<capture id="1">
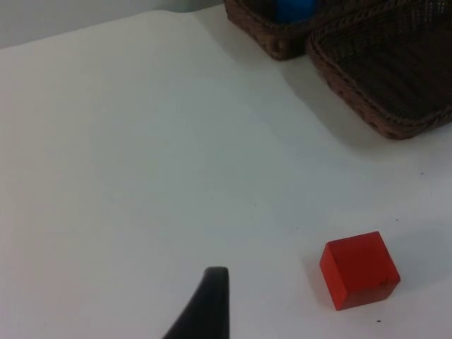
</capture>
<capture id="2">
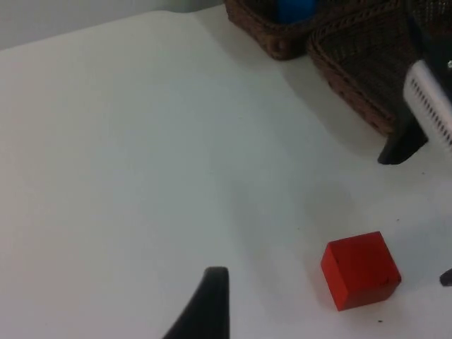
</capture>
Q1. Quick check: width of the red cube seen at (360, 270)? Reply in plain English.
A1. Around 6.5 cm across.

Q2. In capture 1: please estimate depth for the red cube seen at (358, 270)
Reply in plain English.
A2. 37.5 cm.

